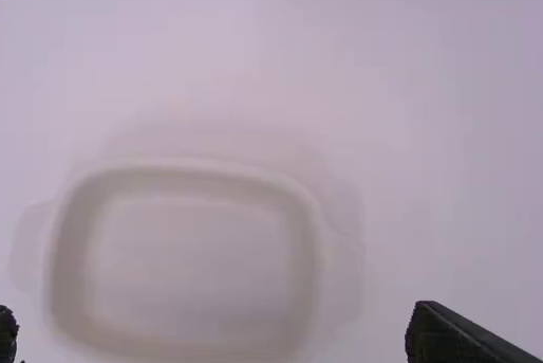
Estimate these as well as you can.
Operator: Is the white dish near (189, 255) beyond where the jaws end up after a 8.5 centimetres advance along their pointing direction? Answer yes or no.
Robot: Yes.
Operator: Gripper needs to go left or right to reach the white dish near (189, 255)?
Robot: Left.
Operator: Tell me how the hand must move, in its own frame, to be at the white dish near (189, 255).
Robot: 1.8 centimetres to the left / 12.0 centimetres down / 18.7 centimetres forward.
